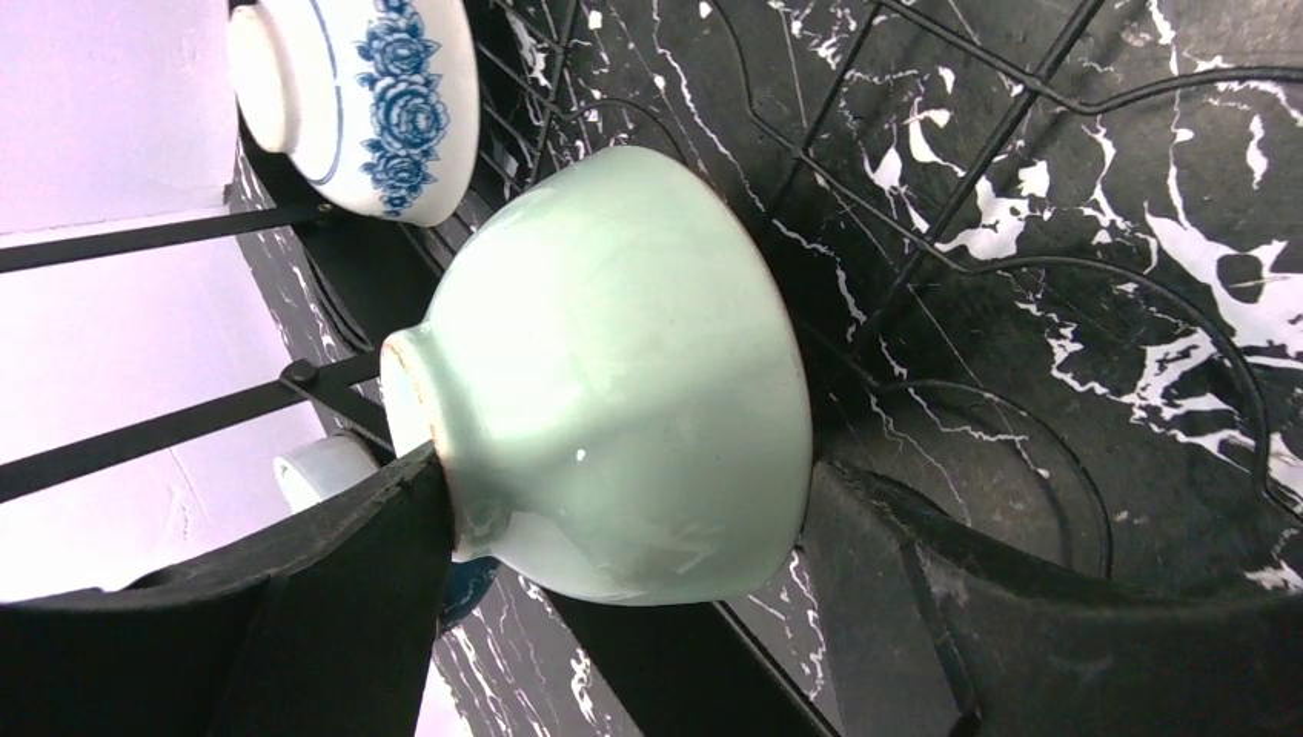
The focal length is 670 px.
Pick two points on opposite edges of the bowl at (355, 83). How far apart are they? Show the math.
Actual size ≈ 9.1 cm
Edges: (242, 113), (478, 113)
Size in pixels = 478 - 242 = 236 px
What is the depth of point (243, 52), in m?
0.24
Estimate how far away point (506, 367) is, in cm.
12.4
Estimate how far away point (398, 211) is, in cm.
26.7
